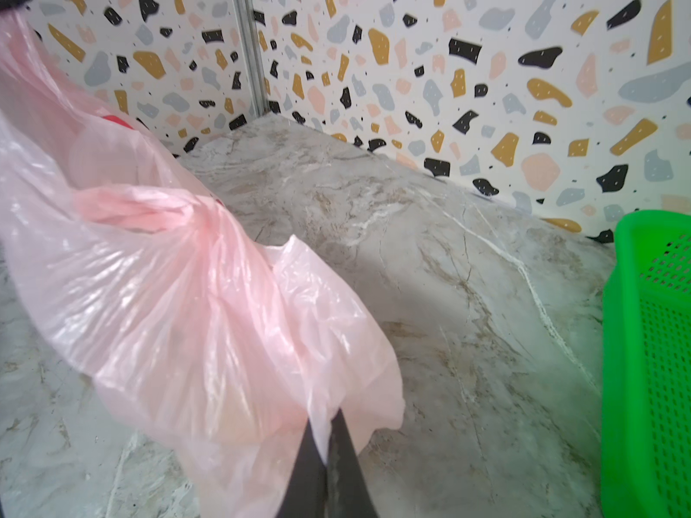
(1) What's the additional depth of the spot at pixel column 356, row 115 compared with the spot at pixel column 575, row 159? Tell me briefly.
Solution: Roughly 186 millimeters.
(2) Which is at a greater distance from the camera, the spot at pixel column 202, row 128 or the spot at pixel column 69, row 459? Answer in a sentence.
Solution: My answer is the spot at pixel column 202, row 128.
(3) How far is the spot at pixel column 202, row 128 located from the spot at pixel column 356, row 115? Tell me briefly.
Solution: approx 398 millimeters
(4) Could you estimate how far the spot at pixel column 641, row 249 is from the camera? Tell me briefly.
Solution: About 386 millimeters from the camera.
